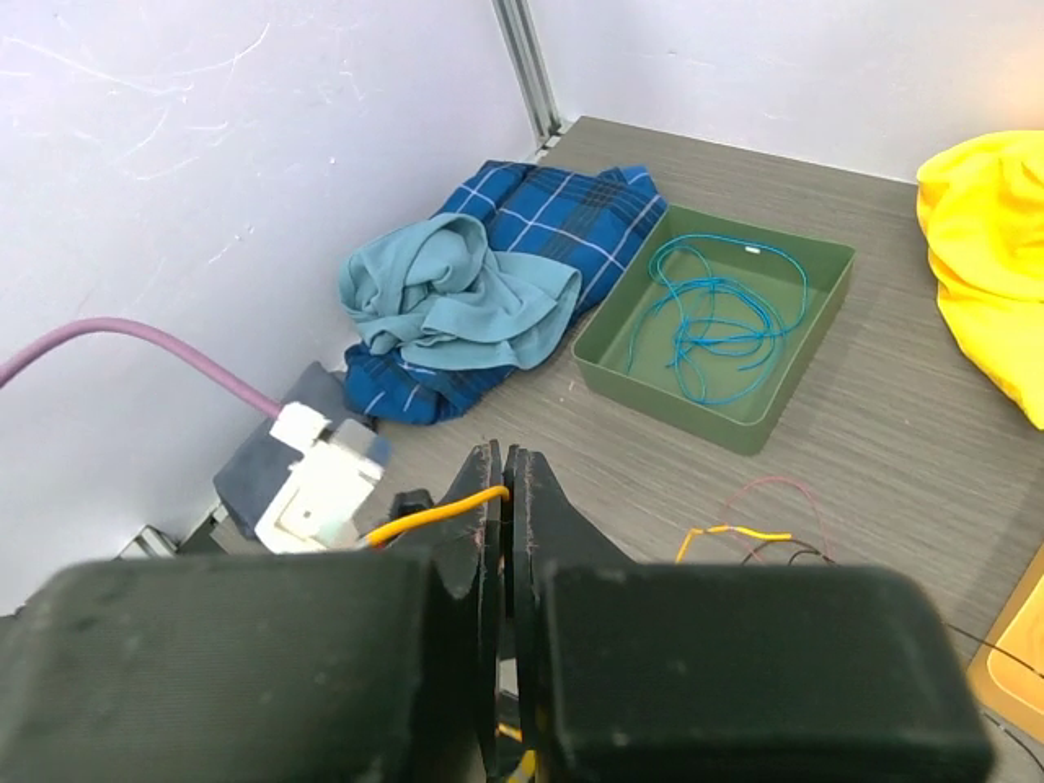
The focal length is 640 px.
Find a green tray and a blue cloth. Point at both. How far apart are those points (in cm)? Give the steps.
Green tray: at (741, 424), depth ≈ 50.3 cm
Blue cloth: at (426, 292), depth ≈ 63.8 cm
Gap in the image plane ≈ 29.6 cm
Depth gap = 63.8 - 50.3 = 13.5 cm
Straight-line distance = √(gap in the image plane² + depth gap²) = √(29.6² + 13.5²) = 32.5 cm
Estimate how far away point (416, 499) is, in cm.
32.8
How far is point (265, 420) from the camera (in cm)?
74.9
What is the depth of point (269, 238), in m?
0.67
